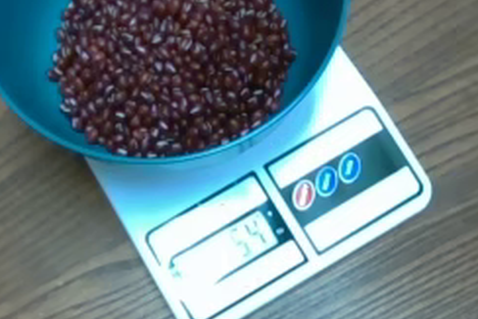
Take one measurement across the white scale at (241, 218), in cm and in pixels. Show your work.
Real size ≈ 15.0 cm
Opposite edges: (141, 254), (384, 114)
Size in the image = √((384 − 141)² + (254 − 114)²) = 280 px
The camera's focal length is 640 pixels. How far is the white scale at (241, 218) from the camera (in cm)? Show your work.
Distance = focal length × real size ÷ size in the image = 640 × 15.0 ÷ 280 = 34.3 cm
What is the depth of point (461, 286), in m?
0.338
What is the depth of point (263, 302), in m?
0.330
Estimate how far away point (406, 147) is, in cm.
34.0
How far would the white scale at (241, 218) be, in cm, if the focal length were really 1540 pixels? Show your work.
Distance = focal length × real size ÷ size in the image = 1540 × 15.0 ÷ 280 = 82.5 cm
